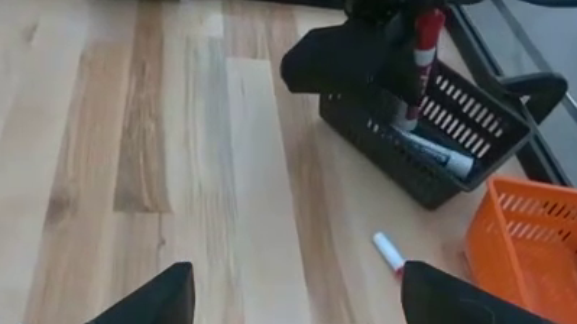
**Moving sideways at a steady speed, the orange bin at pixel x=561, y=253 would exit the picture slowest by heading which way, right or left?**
Left

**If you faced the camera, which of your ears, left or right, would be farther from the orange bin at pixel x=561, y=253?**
Right

